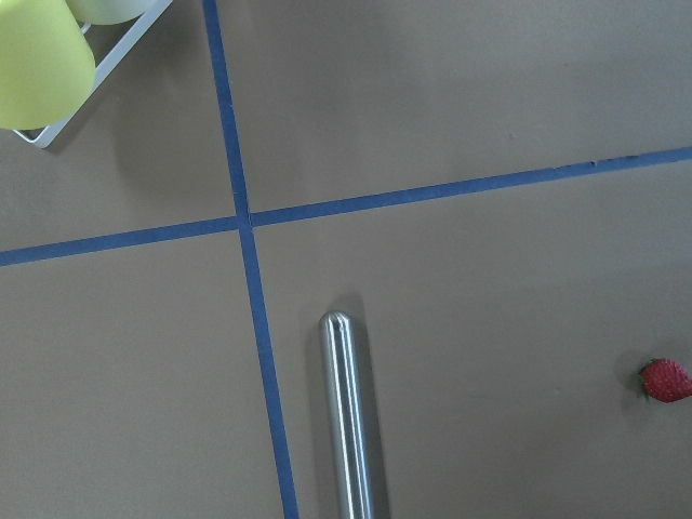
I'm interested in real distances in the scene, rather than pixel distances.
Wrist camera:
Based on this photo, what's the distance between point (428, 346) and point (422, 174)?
4.9 inches

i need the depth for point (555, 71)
15.0 inches

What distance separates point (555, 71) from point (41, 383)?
17.0 inches

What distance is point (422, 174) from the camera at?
14.5 inches

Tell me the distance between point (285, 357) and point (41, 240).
7.3 inches

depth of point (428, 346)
14.3 inches

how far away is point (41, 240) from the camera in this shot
13.6 inches

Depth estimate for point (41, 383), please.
13.4 inches

